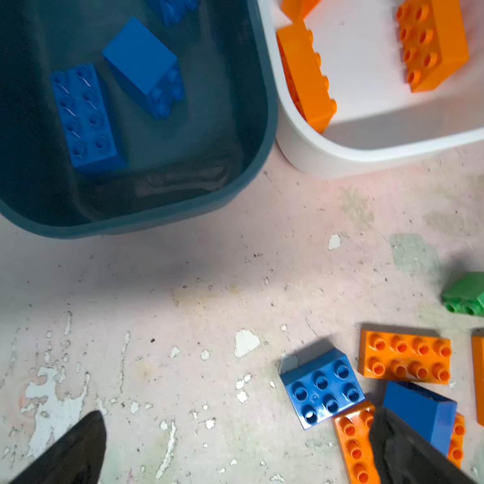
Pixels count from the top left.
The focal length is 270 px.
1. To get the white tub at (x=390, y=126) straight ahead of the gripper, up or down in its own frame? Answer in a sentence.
In the end effector's frame, the vertical direction toward the white tub at (x=390, y=126) is up.
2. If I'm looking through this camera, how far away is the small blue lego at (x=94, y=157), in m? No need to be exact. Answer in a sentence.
That's 0.19 meters.
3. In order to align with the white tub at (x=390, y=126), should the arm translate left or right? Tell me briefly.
Right, as far as I can tell.
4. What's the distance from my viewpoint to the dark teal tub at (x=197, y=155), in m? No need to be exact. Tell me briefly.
About 0.21 meters from the camera.
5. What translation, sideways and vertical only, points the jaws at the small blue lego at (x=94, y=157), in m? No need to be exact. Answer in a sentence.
Move 0.09 meters left and 0.06 meters up to align with the small blue lego at (x=94, y=157).
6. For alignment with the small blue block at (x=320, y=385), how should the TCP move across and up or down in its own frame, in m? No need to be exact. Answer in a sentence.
The sideways and vertical offset from the gripper's axis to the small blue block at (x=320, y=385) is 0.06 meters right and 0.07 meters down.
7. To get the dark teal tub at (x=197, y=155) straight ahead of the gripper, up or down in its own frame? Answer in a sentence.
To aim directly at the dark teal tub at (x=197, y=155), the end effector must shift, in its own frame, up.
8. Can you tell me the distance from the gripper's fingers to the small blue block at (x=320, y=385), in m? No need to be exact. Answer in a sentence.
It's 0.12 meters.
